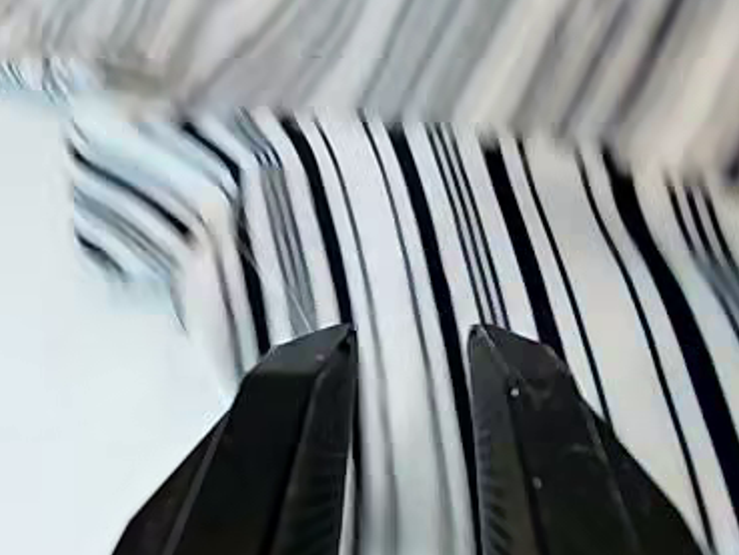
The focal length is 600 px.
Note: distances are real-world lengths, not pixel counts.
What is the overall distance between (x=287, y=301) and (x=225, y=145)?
55mm

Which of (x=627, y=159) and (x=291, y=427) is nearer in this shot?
(x=291, y=427)

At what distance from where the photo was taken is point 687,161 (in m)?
0.130

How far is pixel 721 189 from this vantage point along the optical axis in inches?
4.90

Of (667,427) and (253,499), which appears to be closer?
(253,499)

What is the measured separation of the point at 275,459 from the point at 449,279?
0.258 ft

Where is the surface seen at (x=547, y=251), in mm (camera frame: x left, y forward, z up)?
(-40, 131, 6)

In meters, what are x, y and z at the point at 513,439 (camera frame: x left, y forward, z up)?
(-0.016, 0.064, -0.018)

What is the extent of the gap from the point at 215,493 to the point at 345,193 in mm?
103

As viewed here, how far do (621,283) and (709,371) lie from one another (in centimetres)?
2.5

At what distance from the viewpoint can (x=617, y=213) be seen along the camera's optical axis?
131 mm

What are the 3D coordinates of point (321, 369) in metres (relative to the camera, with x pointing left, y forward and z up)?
(0.006, 0.076, -0.012)

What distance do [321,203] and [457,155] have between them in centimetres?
3.6

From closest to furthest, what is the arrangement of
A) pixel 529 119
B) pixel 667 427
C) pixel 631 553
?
1. pixel 631 553
2. pixel 667 427
3. pixel 529 119

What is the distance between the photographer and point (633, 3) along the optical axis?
5.91 inches

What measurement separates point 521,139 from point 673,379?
0.220 feet

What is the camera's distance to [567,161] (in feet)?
0.458

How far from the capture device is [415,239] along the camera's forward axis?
142 millimetres

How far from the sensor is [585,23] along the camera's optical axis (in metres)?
0.153

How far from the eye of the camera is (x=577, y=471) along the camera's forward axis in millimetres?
60

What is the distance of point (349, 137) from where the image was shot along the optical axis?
16.3 centimetres

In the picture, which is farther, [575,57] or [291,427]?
[575,57]

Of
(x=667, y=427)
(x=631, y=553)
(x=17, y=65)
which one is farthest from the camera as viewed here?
(x=17, y=65)
